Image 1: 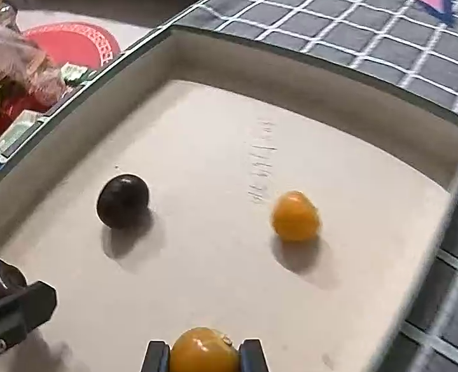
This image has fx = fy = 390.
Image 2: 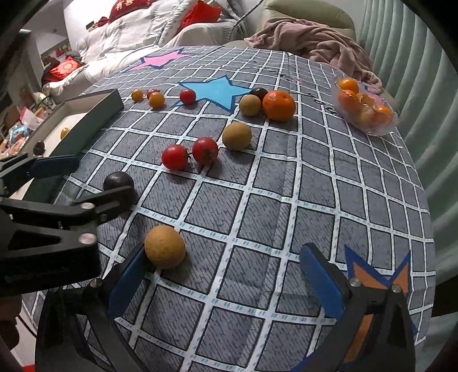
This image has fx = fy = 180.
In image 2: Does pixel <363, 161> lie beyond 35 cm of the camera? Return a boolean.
False
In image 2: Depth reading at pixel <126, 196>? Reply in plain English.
Pixel <126, 196> sits about 11.0 cm away.
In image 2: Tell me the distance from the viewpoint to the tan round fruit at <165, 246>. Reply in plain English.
The depth is 9.4 cm.
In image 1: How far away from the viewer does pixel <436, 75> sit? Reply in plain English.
I'd estimate 24.7 cm.
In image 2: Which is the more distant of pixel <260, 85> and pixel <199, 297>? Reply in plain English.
My answer is pixel <260, 85>.
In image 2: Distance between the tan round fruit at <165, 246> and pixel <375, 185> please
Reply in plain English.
Somewhere around 20.9 cm.
